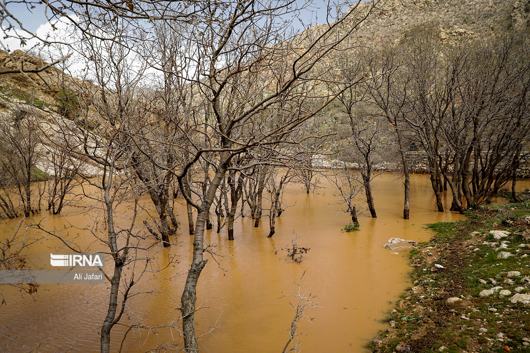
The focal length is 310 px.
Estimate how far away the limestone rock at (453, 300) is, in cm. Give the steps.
Edges: (445, 301), (461, 299)
True size ≈ 29.3 cm
Size in pixels = sqrt((461 - 445)^2 + (301 - 299)^2) = 16 px
Distance = focal length * true size / size in pixels = 310 * 29.3 / 16 = 567.7 cm
